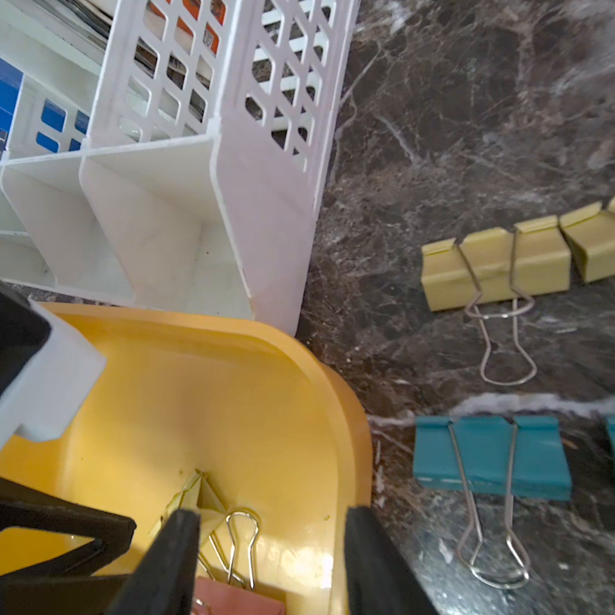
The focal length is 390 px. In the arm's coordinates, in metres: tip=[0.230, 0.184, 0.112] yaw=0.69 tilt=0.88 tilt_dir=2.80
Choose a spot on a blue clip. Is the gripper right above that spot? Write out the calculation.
Blue clip: at (542, 478)
Where the gripper would land: (383, 480)
Offset right in the picture ≈ 0.060 m
Offset up in the picture ≈ 0.006 m
Picture right, in the arm's axes = (cos(yaw), sin(yaw)) = (cos(0.69), sin(0.69)) = (0.771, 0.637)
Picture up, in the arm's axes = (-sin(yaw), cos(yaw)) = (-0.637, 0.771)
Move = offset right * picture right + offset up * picture up = 0.060 * (0.771, 0.637) + 0.006 * (-0.637, 0.771) = (0.042, 0.043) m
Target = tip + move = (0.230, 0.184) + (0.042, 0.043) = (0.272, 0.227) m
Distance to move = sqrt(0.042^2 + 0.043^2) = 0.060 m
Lined up (within 0.02 m)? 0.060 >= 0.02, so no
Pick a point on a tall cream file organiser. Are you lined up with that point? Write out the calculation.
Tall cream file organiser: at (166, 214)
Where the gripper would land: (383, 480)
Offset right in the picture ≈ -0.107 m
Offset up in the picture ≈ 0.133 m
Picture right, in the arm's axes = (cos(yaw), sin(yaw)) = (cos(0.69), sin(0.69)) = (0.771, 0.637)
Picture up, in the arm's axes = (-sin(yaw), cos(yaw)) = (-0.637, 0.771)
Move = offset right * picture right + offset up * picture up = -0.107 * (0.771, 0.637) + 0.133 * (-0.637, 0.771) = (-0.167, 0.034) m
Target = tip + move = (0.230, 0.184) + (-0.167, 0.034) = (0.063, 0.218) m
Distance to move = sqrt((-0.167)^2 + 0.034^2) = 0.170 m
Lined up (within 0.02 m)? 0.170 >= 0.02, so no
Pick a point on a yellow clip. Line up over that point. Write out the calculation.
Yellow clip: at (612, 245)
Where the gripper would land: (383, 480)
Offset right in the picture ≈ 0.090 m
Offset up in the picture ≈ 0.079 m
Picture right, in the arm's axes = (cos(yaw), sin(yaw)) = (cos(0.69), sin(0.69)) = (0.771, 0.637)
Picture up, in the arm's axes = (-sin(yaw), cos(yaw)) = (-0.637, 0.771)
Move = offset right * picture right + offset up * picture up = 0.090 * (0.771, 0.637) + 0.079 * (-0.637, 0.771) = (0.019, 0.118) m
Target = tip + move = (0.230, 0.184) + (0.019, 0.118) = (0.249, 0.302) m
Distance to move = sqrt(0.019^2 + 0.118^2) = 0.120 m
Lined up already (within 0.02 m)? 0.120 >= 0.02, so no
